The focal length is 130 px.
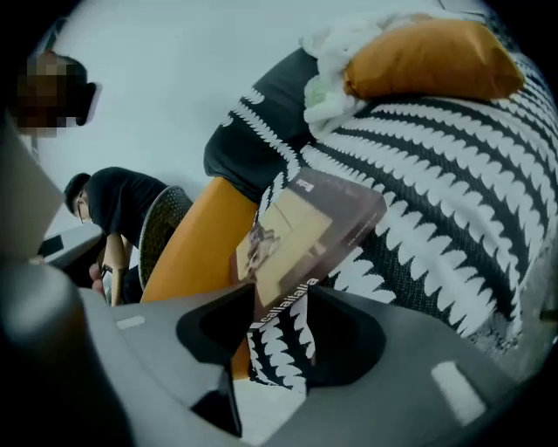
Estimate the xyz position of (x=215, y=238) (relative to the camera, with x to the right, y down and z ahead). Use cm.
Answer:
(-14.2, 4.3, 28.0)

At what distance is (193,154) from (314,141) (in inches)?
19.43

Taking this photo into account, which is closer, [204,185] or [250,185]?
[250,185]

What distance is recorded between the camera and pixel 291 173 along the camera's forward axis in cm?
36.2

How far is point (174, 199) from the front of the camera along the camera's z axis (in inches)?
15.27

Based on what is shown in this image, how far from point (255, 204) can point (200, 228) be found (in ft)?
0.765

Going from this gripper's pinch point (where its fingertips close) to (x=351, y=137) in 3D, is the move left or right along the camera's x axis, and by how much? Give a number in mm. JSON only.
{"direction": "right", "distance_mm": 157}

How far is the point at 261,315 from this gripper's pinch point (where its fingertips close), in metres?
0.104

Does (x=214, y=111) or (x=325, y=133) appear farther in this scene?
(x=214, y=111)

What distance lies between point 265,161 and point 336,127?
24.8cm

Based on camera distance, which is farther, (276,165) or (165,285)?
(276,165)

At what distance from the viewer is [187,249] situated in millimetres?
223

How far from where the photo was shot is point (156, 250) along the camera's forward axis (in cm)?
27.7

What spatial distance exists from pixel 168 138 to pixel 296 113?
53.8 centimetres

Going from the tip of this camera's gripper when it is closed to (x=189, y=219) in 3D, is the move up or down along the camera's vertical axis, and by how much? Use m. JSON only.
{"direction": "up", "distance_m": 0.053}

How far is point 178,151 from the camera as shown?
462mm

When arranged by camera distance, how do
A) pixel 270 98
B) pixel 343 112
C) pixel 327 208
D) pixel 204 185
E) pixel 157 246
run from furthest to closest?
pixel 204 185
pixel 270 98
pixel 157 246
pixel 343 112
pixel 327 208

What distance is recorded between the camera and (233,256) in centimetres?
28.2

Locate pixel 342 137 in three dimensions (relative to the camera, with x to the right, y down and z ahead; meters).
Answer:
(0.144, -0.187, 0.256)

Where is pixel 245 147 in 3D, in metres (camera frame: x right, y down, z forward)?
(-0.114, -0.246, 0.414)

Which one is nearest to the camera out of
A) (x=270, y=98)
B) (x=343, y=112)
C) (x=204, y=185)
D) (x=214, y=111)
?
(x=343, y=112)

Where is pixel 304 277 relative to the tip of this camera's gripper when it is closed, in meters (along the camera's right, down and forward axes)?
(0.036, 0.012, 0.036)

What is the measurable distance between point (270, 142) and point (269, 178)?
12.1 cm

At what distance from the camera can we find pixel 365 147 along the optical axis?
0.607ft

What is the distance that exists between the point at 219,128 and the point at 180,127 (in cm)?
19.2

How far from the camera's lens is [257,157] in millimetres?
427

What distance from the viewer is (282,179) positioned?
39.3 centimetres
